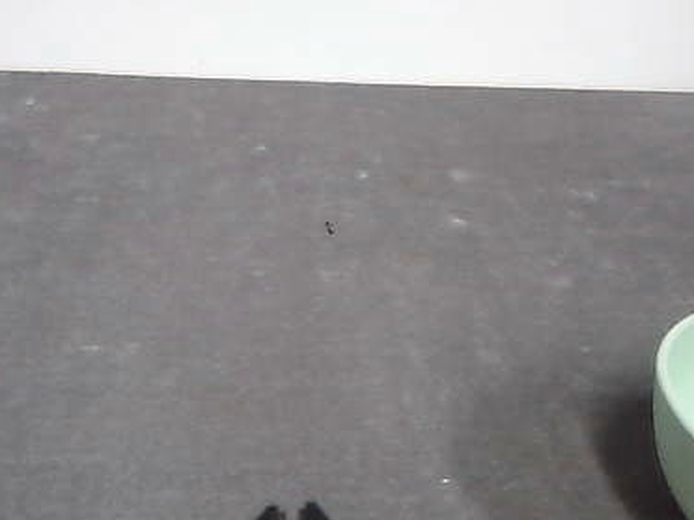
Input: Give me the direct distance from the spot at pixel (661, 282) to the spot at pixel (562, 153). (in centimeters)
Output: 18.0 cm
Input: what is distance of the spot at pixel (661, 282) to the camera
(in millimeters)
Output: 452 mm
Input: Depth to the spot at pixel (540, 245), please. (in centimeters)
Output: 48.0 cm
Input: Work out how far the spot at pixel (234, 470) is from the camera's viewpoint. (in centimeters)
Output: 29.8 cm
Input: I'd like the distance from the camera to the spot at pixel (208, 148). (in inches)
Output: 22.7 in
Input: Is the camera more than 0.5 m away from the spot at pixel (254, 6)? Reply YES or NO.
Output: YES
